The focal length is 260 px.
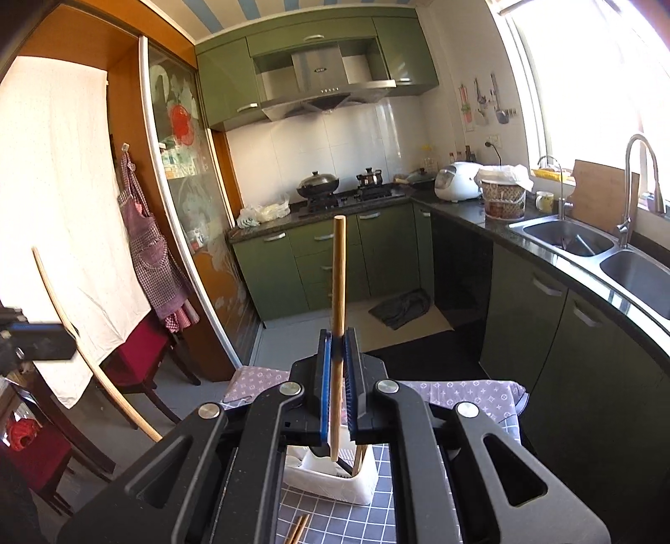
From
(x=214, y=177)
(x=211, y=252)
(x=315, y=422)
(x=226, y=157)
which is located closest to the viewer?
(x=315, y=422)

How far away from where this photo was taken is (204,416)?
6.3cm

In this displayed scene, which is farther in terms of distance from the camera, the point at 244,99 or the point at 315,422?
the point at 244,99

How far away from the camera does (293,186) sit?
6.749 feet

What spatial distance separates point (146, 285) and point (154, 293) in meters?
0.06

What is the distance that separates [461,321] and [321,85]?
5.976ft

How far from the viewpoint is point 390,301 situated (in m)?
1.96

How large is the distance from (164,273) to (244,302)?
29.55 inches

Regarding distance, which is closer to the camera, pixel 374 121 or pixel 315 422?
pixel 315 422

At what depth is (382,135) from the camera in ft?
6.32

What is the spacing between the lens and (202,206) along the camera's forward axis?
4.574ft

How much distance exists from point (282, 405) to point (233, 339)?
5.070 ft

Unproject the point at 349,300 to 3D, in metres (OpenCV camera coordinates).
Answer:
(0.124, 0.182, 1.950)

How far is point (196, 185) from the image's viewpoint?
1.34m

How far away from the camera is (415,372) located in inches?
50.96

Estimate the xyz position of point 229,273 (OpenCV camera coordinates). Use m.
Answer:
(-0.683, -0.018, 1.622)

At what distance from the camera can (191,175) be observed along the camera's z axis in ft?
4.22
